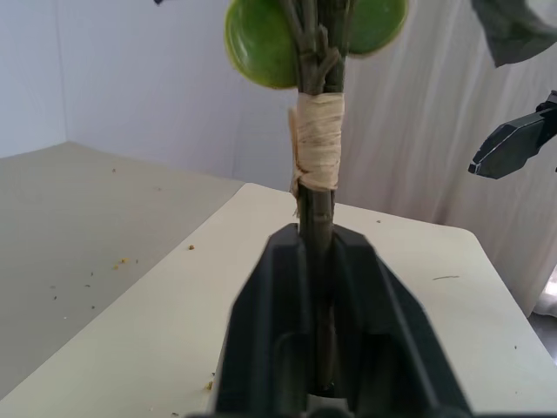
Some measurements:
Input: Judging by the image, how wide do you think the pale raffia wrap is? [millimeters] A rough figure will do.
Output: About 12 millimeters.
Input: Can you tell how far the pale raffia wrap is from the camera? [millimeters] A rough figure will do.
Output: Its depth is about 84 millimeters.
